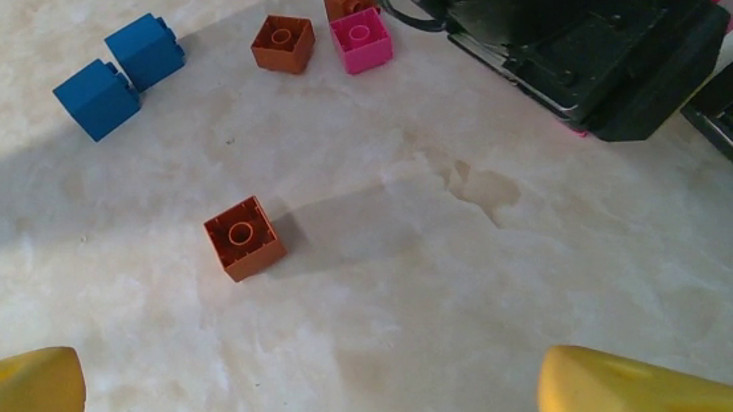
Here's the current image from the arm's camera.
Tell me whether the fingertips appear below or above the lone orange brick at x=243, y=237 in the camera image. Below.
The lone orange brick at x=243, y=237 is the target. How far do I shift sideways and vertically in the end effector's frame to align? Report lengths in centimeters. Left: 3.5 cm, down: 8.0 cm.
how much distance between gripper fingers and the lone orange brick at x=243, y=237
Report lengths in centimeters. 19.1 cm.
